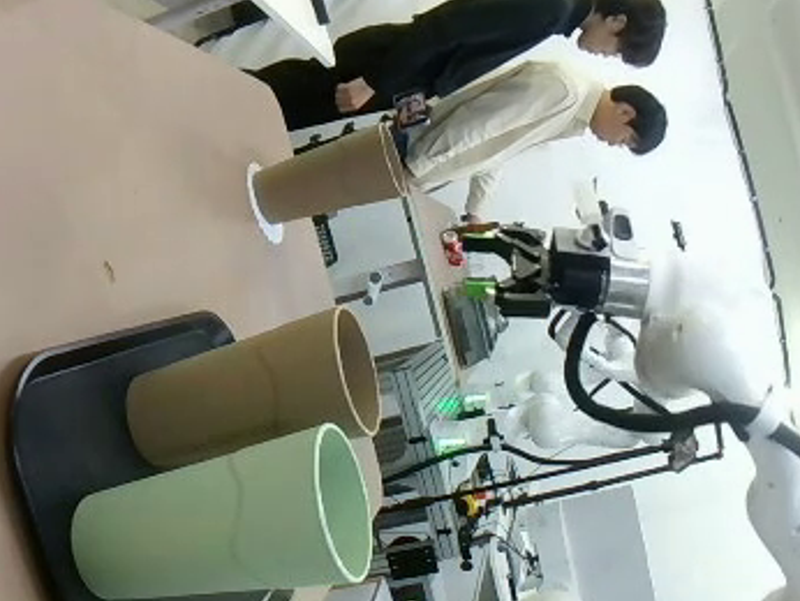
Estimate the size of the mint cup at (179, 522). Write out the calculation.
Actual size ≈ 16.7 cm
Edges: (73, 536), (366, 499)
Size in pixels = √((366 - 73)² + (536 - 499)²) = 295 px
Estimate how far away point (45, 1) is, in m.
0.55
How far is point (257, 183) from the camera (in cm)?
95.9
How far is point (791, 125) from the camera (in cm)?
387.3
